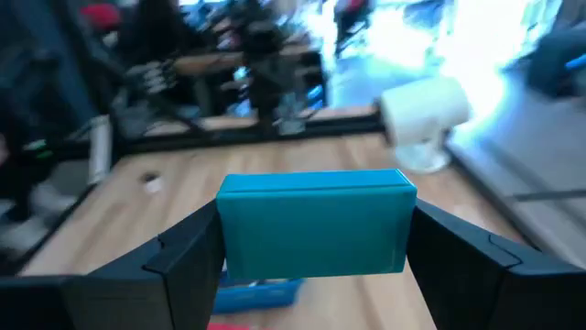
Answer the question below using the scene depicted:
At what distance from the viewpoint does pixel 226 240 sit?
99mm

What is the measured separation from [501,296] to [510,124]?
9.422 feet

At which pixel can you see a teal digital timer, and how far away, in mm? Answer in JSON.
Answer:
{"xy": [316, 225], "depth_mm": 97}

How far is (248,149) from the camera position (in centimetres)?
70.1

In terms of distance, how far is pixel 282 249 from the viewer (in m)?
0.101

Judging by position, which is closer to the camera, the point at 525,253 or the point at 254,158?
the point at 525,253

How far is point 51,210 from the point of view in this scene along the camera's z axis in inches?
22.36

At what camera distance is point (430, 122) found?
51.6cm

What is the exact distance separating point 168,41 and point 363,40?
252.1 cm

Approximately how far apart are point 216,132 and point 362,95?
87.41 inches

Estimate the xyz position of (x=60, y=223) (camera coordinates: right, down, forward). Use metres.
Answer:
(-0.414, 0.110, 0.530)

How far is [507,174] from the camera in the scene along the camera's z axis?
1.833m

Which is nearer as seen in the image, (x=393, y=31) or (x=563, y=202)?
(x=563, y=202)

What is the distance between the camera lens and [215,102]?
5.855 feet

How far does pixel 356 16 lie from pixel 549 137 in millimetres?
2225

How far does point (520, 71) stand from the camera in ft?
10.260

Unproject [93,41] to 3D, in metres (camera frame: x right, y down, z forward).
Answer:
(-0.406, -0.247, 0.607)

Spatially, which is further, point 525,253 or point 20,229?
point 20,229
